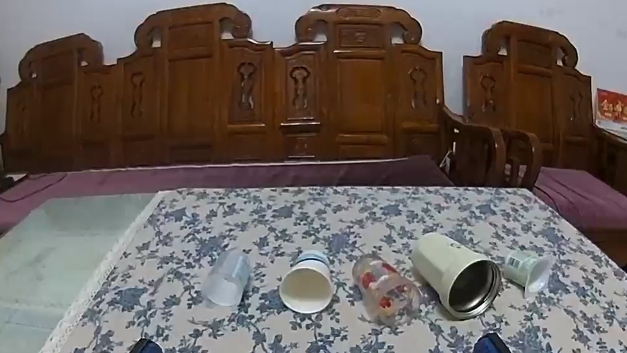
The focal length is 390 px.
carved wooden sofa (x, y): column 281, row 102
width across the white paper cup: 73mm
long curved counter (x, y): not found
small white cup in frame: yes
